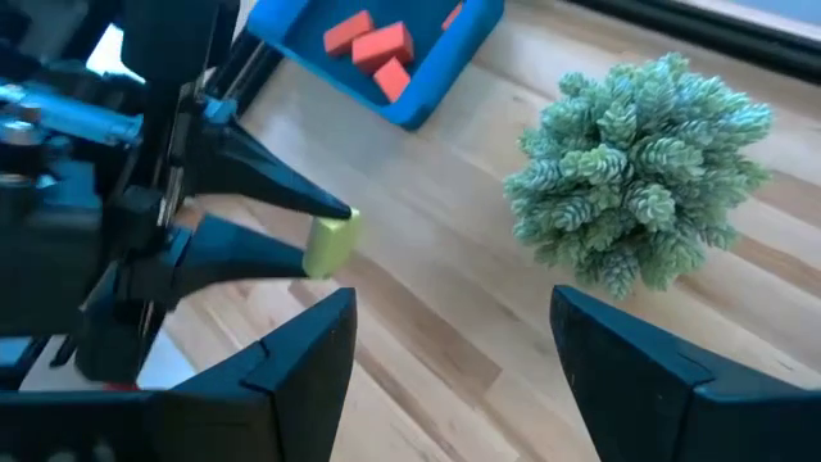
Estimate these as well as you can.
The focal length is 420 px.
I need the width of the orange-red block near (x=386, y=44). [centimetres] Roughly 3.6cm
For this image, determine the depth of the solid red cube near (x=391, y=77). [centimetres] Roughly 43.0cm
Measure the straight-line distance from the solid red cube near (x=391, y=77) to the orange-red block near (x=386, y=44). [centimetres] Roughly 4.2cm
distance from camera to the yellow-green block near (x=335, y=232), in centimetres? Roughly 20.6cm
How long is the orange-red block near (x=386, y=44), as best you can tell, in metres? Roughly 0.067m
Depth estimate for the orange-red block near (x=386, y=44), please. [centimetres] Roughly 44.2cm
